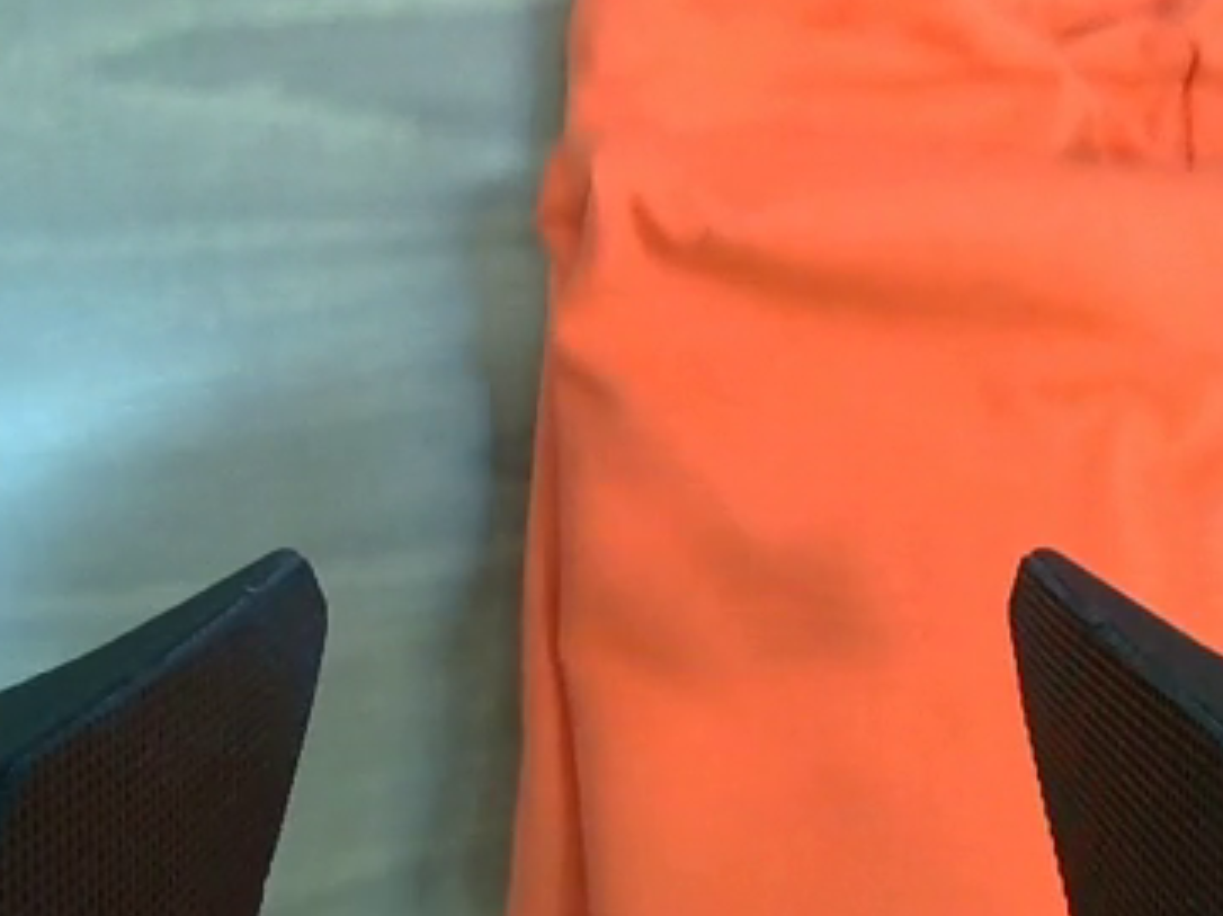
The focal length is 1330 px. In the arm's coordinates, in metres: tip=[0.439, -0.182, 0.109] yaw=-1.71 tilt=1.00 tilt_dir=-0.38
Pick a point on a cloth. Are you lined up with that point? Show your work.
Cloth: at (988, 218)
Going straight down, the gripper lands at: (526, 569)
Gap right in the image ≈ 0.073 m
Gap up in the image ≈ 0.059 m
Image right, in the arm's axes = (cos(yaw), sin(yaw)) = (cos(-1.71), sin(-1.71)) = (-0.139, -0.990)
Image up, in the arm's axes = (-sin(yaw), cos(yaw)) = (0.990, -0.139)
Move = gap right × image right + gap up × image up = 0.073 × (-0.139, -0.990) + 0.059 × (0.990, -0.139) = (0.048, -0.080) m
Target = tip + move = (0.439, -0.182) + (0.048, -0.080) = (0.487, -0.262) m
Distance to move = √(0.048² + (-0.080)²) = 0.093 m
Lined up (within 0.02 m)? 0.093 ≥ 0.02, so no
